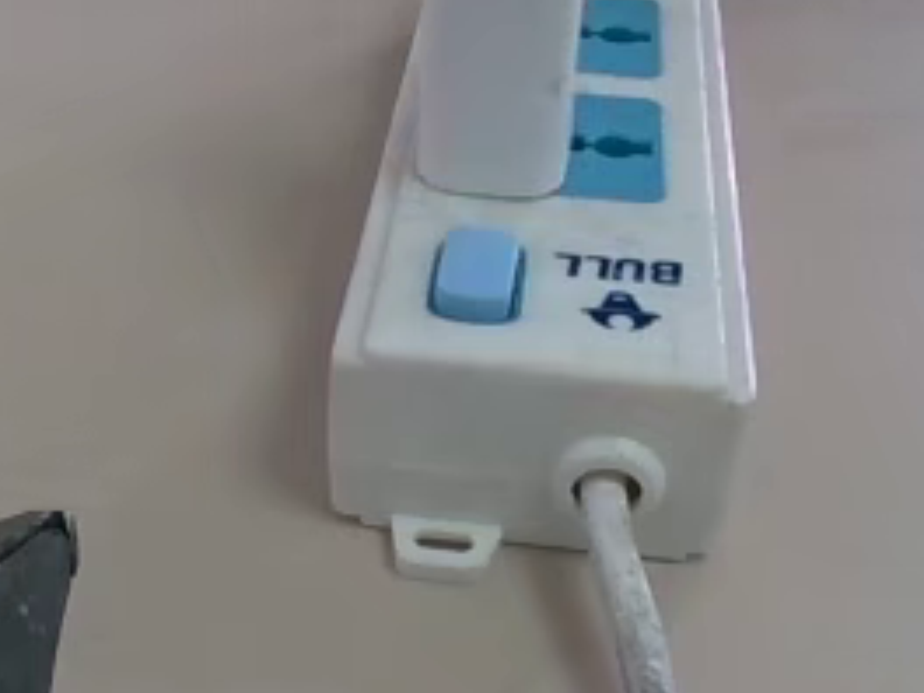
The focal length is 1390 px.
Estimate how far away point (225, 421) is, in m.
0.223
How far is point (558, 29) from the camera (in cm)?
18.8
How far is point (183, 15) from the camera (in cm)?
32.4
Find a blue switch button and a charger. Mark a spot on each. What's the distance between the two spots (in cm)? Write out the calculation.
Blue switch button: at (474, 274), depth ≈ 18.8 cm
Charger: at (509, 1), depth ≈ 18.4 cm
Gap across the image ≈ 3.7 cm
Depth gap = 18.8 - 18.4 = 0.4 cm
Straight-line distance = √(gap across the image² + depth gap²) = √(3.7² + 0.4²) = 3.7 cm
